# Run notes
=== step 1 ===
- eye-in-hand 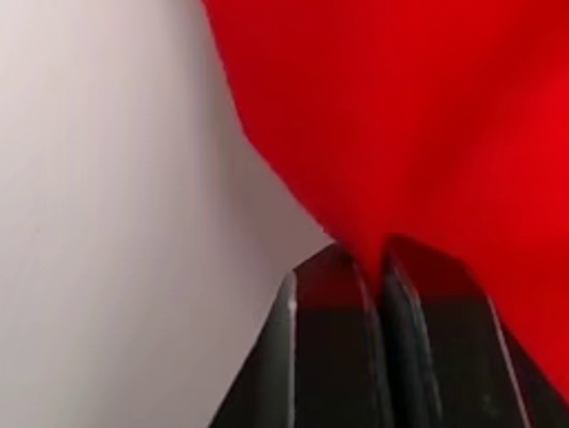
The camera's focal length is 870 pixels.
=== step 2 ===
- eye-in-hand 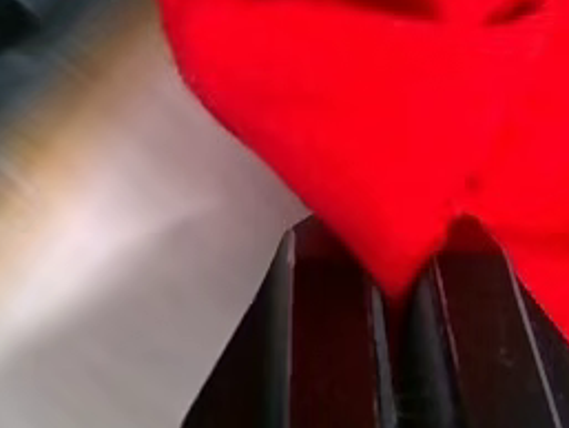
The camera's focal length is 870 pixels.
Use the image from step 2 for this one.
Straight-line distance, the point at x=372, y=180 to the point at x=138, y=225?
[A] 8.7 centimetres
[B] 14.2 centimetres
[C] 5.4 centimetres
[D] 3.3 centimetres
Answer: [D]
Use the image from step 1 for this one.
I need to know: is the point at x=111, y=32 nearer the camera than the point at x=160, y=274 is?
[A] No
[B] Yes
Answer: [A]
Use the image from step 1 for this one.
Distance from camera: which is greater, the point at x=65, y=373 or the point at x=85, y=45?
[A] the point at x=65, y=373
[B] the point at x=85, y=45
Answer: [B]
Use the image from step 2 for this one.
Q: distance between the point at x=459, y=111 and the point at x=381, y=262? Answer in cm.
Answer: 1.5 centimetres.
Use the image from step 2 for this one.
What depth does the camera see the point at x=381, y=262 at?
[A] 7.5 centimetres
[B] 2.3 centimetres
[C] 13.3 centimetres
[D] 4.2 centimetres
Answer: [A]
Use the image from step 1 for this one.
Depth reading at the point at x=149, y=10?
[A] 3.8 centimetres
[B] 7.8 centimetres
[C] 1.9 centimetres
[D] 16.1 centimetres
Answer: [D]
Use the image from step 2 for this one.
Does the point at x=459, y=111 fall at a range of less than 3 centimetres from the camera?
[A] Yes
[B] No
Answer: [B]
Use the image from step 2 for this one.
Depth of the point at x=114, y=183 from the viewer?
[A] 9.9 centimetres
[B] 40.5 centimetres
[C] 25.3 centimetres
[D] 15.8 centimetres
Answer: [A]
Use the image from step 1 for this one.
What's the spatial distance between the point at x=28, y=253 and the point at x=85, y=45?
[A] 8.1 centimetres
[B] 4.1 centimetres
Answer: [B]
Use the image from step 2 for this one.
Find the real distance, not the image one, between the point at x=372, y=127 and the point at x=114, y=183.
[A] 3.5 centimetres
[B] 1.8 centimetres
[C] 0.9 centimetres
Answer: [A]
